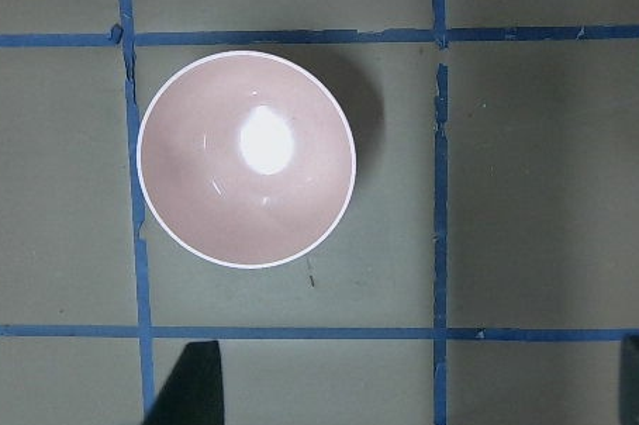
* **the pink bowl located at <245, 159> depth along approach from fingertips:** 340 mm
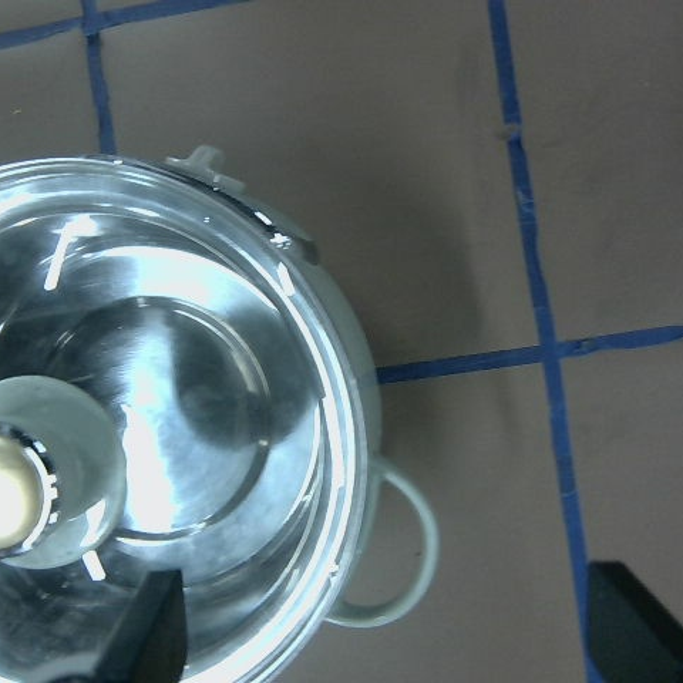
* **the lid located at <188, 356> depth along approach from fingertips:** 198 mm
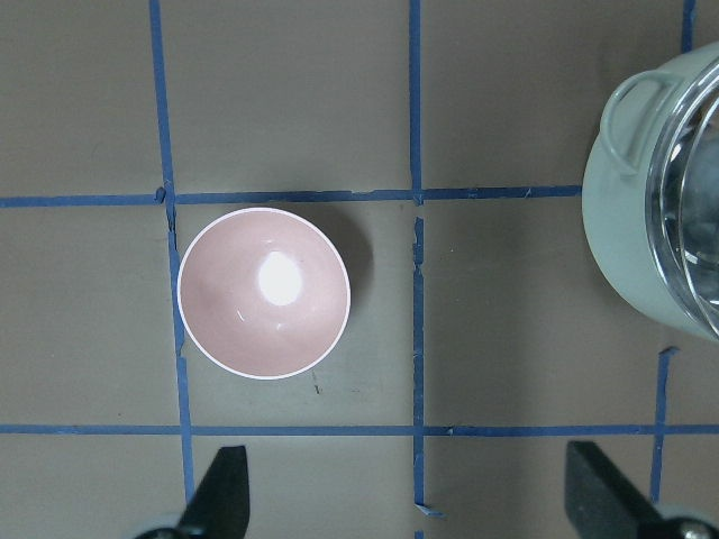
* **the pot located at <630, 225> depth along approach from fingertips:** 227 mm
